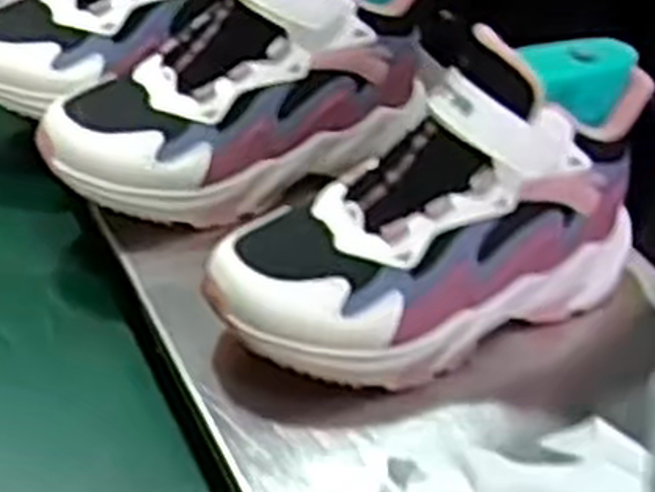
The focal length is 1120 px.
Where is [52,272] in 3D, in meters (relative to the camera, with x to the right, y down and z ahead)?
(-0.164, 0.016, 0.660)

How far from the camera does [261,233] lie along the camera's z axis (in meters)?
0.552

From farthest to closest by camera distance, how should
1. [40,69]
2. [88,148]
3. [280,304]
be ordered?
[40,69]
[88,148]
[280,304]

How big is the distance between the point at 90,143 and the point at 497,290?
23.6cm

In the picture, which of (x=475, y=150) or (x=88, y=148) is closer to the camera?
(x=475, y=150)

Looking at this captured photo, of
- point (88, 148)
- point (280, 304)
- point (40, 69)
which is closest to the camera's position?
point (280, 304)

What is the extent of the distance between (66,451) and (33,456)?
16 millimetres

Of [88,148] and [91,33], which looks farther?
[91,33]

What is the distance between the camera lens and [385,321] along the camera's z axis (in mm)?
543

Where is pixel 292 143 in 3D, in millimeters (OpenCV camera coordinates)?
(-21, -61, 663)

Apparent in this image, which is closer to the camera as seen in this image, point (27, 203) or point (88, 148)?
point (88, 148)

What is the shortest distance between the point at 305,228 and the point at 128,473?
15.1cm

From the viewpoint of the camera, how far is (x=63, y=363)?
60.5 centimetres

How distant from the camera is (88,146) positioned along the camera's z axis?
24.30 inches

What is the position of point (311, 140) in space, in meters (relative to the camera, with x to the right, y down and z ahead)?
(-0.010, -0.064, 0.674)

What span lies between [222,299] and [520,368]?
0.601ft

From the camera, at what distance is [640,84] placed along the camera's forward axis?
0.578 metres

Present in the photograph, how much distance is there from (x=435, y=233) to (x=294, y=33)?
161mm

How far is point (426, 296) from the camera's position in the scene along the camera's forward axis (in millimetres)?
550

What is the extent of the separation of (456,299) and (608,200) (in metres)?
0.104

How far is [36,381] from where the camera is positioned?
0.592 meters

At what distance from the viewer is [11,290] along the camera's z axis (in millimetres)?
644

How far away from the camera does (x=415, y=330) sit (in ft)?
1.802
